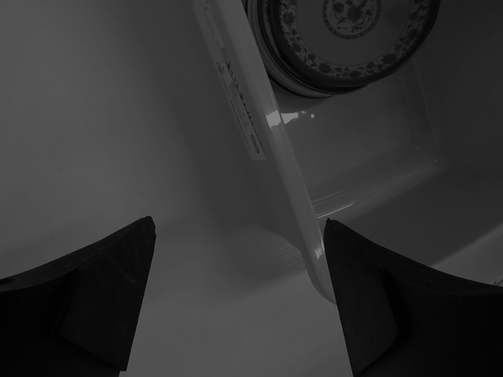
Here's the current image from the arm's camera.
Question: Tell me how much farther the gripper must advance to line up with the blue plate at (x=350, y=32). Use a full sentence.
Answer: To be level with the blue plate at (x=350, y=32), the gripper must still advance 0.221 meters.

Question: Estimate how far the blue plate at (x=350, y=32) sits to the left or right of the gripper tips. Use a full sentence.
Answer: The TCP must translate sideways to align with the blue plate at (x=350, y=32), by 0.100 meters right.

